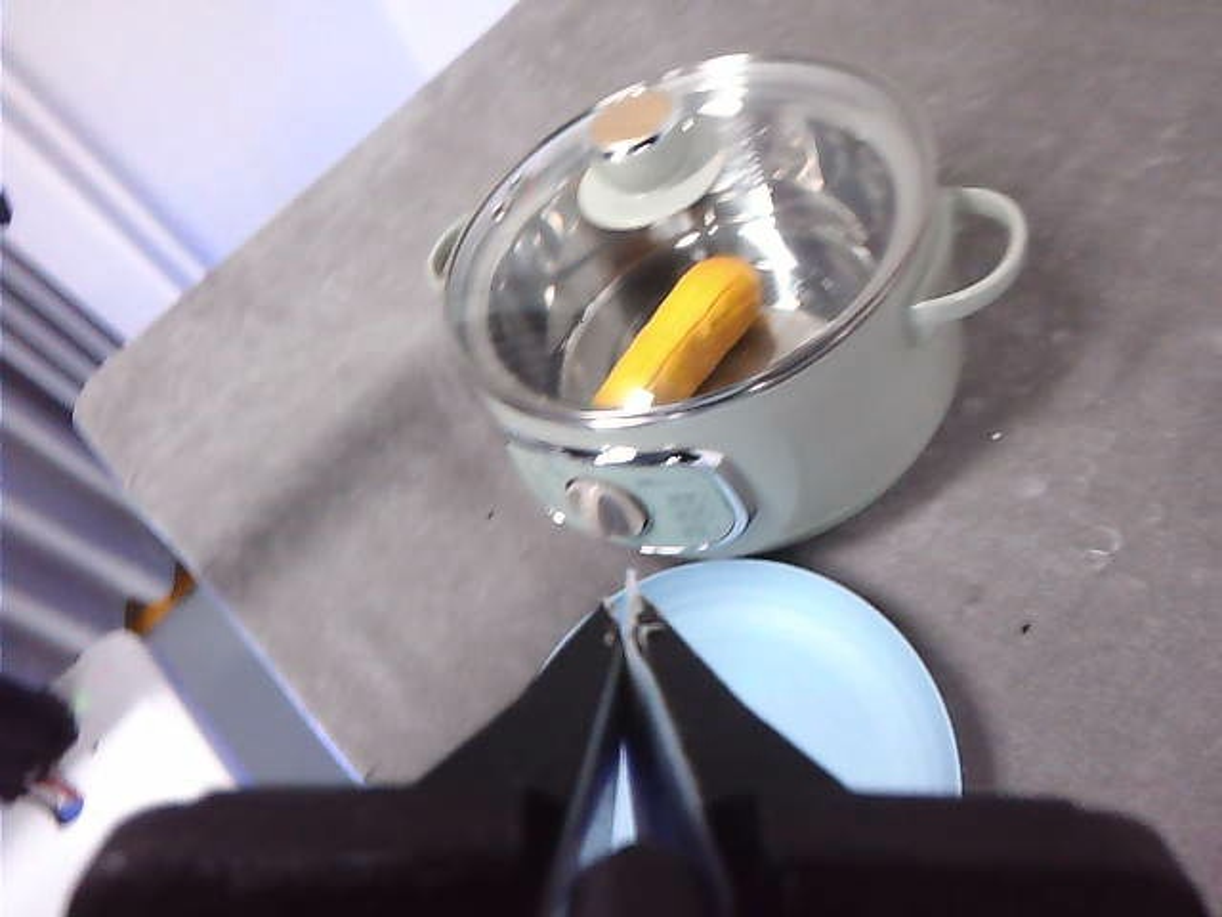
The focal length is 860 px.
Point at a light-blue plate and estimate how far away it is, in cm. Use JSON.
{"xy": [808, 654], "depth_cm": 40.3}
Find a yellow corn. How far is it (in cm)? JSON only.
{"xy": [711, 306], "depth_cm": 44.4}
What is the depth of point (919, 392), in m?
0.387
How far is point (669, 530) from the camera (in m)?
0.399
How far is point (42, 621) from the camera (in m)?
1.384
